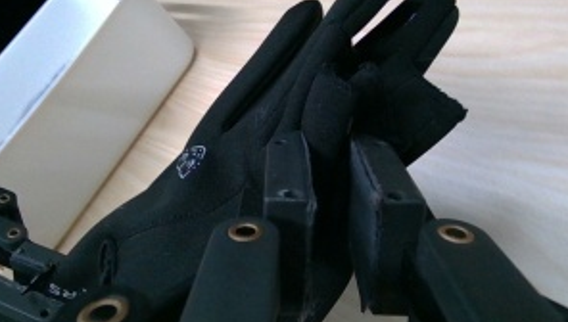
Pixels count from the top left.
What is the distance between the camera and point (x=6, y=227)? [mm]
187

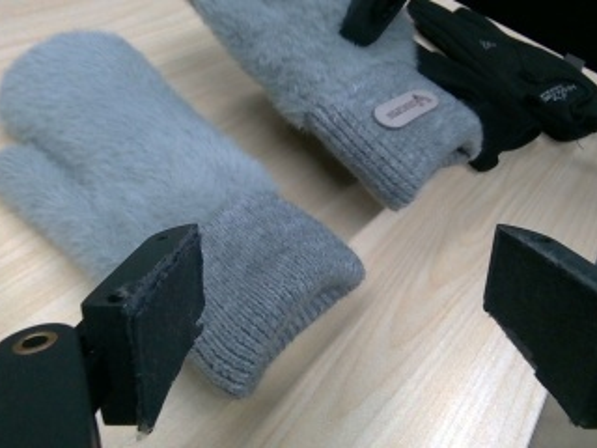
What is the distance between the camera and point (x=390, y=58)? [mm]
209

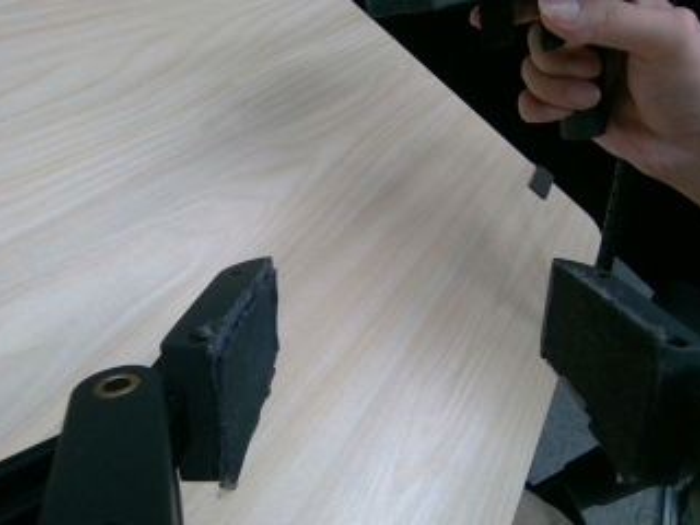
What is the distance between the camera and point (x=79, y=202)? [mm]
250

